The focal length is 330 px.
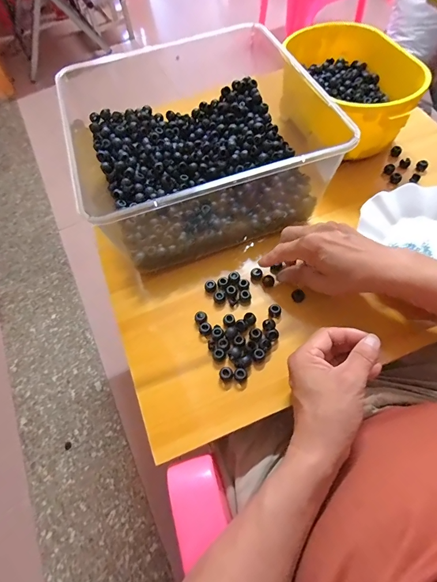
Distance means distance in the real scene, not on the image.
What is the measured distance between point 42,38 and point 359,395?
2183 mm

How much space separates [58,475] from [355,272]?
0.828 m

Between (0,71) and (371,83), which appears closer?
(371,83)

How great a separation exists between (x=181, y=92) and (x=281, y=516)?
2070 millimetres

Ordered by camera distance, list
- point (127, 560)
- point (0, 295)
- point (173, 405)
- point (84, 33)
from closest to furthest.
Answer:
point (173, 405), point (127, 560), point (0, 295), point (84, 33)

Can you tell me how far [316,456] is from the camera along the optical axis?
26.6 cm

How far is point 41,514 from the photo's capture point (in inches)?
29.21

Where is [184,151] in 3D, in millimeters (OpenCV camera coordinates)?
(-51, -207, 487)

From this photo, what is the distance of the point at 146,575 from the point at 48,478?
312 mm

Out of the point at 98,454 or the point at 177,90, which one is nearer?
the point at 98,454

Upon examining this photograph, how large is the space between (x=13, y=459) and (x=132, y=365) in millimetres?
1042

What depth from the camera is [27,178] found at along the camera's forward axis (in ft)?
4.162

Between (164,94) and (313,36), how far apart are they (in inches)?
62.27

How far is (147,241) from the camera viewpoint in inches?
16.35

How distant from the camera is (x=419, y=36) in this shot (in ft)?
4.391

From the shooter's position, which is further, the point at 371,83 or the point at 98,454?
the point at 98,454

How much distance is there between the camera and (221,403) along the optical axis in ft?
1.186

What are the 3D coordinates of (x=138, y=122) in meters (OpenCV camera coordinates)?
(-0.122, -0.256, 0.499)

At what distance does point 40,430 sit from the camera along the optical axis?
842 millimetres

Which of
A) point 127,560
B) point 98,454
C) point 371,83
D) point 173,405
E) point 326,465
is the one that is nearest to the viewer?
point 326,465

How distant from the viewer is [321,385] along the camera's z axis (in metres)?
0.288

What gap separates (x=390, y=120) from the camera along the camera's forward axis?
0.432m

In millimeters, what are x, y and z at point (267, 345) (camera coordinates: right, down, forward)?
(57, 63, 378)
